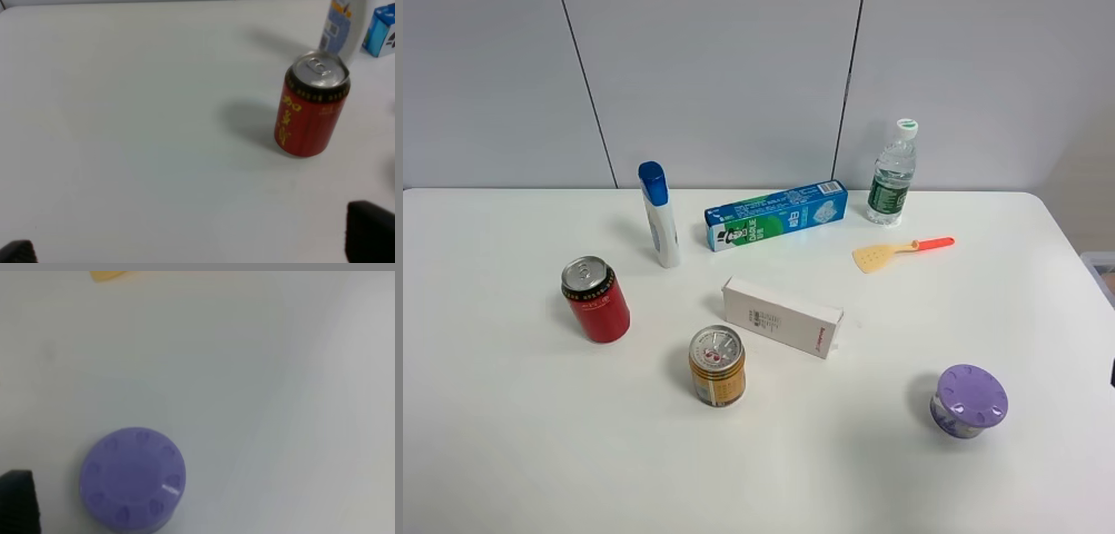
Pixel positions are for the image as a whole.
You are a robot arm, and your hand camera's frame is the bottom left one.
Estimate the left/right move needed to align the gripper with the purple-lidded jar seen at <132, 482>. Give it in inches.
2.3 inches to the left

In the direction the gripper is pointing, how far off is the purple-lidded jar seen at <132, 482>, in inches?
6.9 inches

